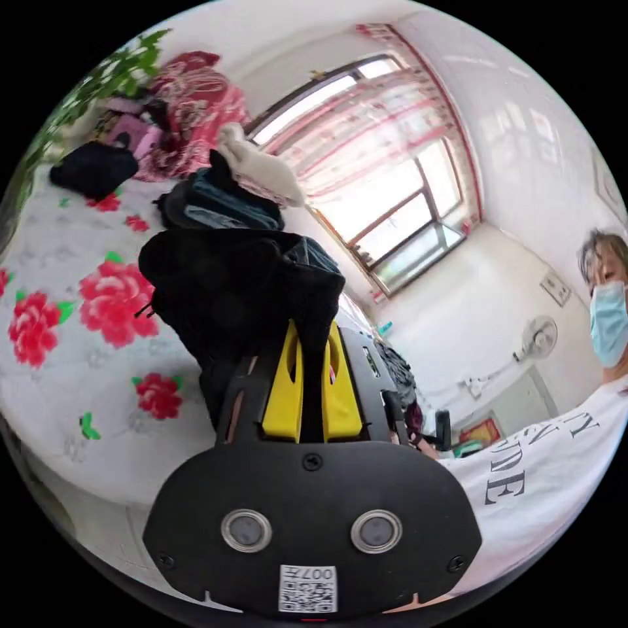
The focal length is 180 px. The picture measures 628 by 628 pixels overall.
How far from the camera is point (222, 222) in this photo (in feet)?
1.63

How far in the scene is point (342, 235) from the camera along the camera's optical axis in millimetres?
2281

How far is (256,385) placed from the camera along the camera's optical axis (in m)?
0.07

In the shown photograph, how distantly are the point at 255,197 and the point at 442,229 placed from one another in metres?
3.00

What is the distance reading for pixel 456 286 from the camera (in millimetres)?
2084

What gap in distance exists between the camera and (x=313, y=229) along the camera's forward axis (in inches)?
76.48

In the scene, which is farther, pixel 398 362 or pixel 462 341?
pixel 462 341

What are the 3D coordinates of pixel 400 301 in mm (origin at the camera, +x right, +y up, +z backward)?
(1294, 256, -2619)

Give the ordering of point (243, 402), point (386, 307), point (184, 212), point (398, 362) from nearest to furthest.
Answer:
point (243, 402) → point (184, 212) → point (398, 362) → point (386, 307)

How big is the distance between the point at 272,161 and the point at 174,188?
13.05 inches

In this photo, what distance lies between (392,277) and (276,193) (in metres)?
2.54

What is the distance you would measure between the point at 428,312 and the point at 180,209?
8.979 ft

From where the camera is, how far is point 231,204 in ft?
1.57

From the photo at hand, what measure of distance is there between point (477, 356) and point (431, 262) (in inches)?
59.04

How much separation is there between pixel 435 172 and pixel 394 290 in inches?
70.53

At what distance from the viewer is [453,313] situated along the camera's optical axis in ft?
6.67

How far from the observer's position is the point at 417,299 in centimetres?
245.5

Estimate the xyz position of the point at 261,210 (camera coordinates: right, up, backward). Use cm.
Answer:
(-19.0, 37.7, -56.5)

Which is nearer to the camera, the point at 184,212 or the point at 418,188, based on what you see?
the point at 184,212

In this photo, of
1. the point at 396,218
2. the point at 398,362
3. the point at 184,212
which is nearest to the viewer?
the point at 184,212

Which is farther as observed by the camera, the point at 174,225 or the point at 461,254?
the point at 461,254

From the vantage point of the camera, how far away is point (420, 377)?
6.794 feet

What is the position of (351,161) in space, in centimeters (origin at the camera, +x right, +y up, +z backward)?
(35.7, 156.1, -141.0)
